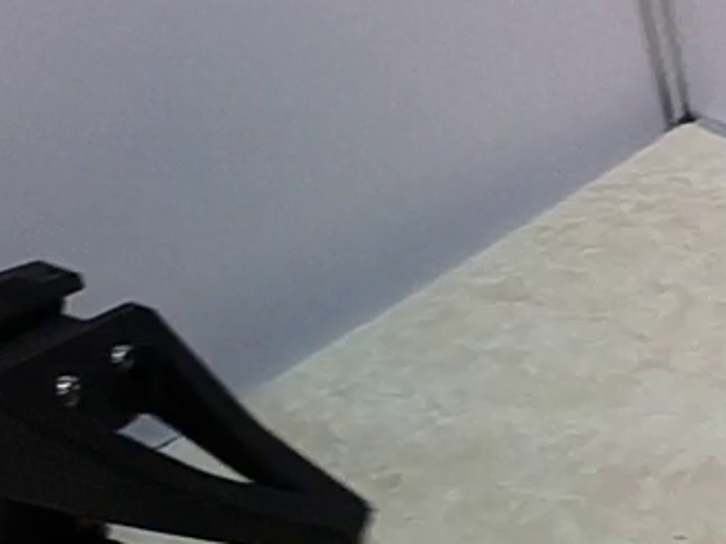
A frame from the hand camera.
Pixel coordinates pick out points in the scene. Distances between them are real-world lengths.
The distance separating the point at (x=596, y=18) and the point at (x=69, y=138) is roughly 51.6cm.
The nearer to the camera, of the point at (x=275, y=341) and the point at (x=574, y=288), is the point at (x=574, y=288).
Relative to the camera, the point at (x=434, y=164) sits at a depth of 71.1cm.
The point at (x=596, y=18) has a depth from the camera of 71.5cm.
